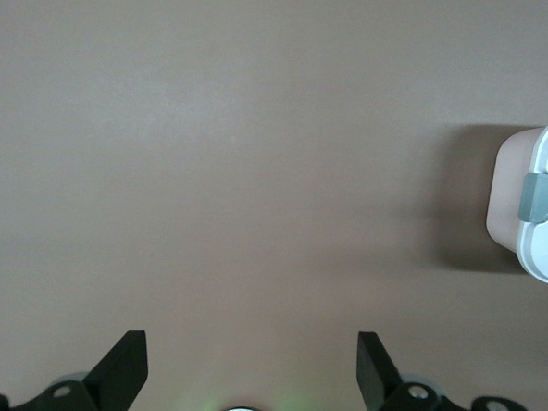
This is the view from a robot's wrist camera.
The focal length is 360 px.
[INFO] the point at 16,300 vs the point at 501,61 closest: The point at 501,61
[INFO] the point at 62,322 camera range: 68.5 centimetres
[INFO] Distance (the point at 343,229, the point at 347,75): 26.2 centimetres
